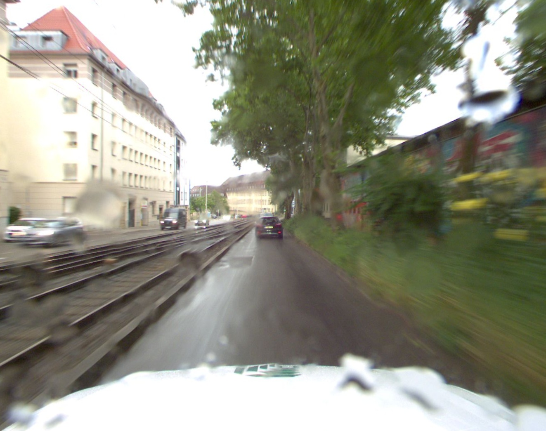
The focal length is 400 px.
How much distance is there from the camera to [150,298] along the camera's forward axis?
659 centimetres

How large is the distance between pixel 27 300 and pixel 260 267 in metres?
5.82

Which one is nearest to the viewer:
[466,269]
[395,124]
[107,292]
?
[466,269]

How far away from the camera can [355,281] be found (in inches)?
334

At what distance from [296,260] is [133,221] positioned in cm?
4036

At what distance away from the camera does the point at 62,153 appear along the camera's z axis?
35327 millimetres

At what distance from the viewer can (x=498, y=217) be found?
4933mm

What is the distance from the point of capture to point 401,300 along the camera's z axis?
588 centimetres

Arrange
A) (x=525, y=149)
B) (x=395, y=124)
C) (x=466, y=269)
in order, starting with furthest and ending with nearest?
1. (x=395, y=124)
2. (x=525, y=149)
3. (x=466, y=269)

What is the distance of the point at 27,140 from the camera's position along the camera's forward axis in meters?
35.2

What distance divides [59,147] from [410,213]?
35.2 metres

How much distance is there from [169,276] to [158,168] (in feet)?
174

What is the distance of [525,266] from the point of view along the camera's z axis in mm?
3777

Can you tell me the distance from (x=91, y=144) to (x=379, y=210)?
34040 mm

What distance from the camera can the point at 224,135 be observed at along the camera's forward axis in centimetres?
5372

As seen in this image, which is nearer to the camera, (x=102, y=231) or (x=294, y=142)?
(x=294, y=142)

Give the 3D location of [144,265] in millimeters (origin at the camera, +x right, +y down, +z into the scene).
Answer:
(-3948, 1520, 12070)

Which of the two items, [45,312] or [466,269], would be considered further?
[45,312]

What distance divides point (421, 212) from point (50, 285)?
8100 mm

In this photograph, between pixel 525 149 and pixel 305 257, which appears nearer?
pixel 525 149

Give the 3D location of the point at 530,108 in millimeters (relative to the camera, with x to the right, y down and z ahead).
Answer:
(6387, -2641, 10190)

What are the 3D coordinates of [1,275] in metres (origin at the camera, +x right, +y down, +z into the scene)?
(-6.84, 1.48, 9.83)

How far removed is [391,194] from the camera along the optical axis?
28.2ft
